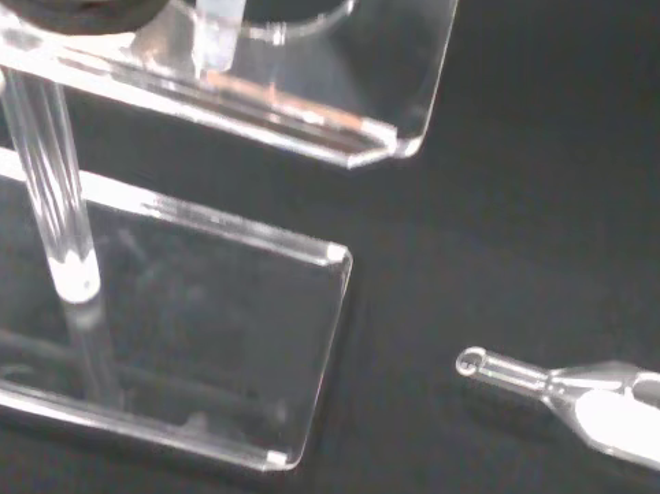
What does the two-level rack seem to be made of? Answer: It seems to be made of clear plastic, such as acrylic.
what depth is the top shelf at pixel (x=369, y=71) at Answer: around 16.3 cm
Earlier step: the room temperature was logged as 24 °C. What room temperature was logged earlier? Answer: The logged room temperature was 24 °C.
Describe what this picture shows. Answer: A see-through rack with an upper and a lower level holds a clear tube on the left, and a clear, narrow-necked object with something white in it lies on a dark surface at the lower right.
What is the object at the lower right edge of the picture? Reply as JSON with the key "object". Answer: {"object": "clear container with a narrow neck and a rounded tip"}
